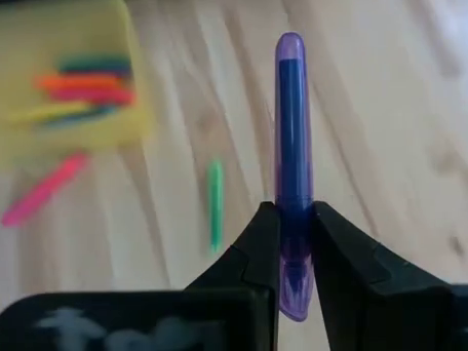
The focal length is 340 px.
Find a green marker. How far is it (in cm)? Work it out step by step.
Pixel: (215, 204)
Endpoints: (215, 161), (215, 251)
Span in pixels = 251 - 161 = 90 px
Real span ~ 8.6 cm
Distance = focal length * real span / span in pixels = 340 * 8.6 / 90 = 32.5 cm
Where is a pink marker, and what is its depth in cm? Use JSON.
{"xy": [43, 190], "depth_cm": 31.6}
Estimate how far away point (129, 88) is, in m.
0.343
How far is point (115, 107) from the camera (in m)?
0.338
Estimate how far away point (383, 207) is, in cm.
31.9
